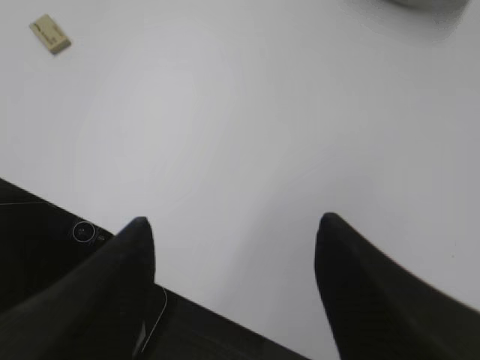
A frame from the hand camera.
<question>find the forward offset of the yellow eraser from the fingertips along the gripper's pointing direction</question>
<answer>27.6 centimeters</answer>
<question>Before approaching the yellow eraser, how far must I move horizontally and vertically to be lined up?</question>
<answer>17.5 centimeters left / 4.6 centimeters up</answer>
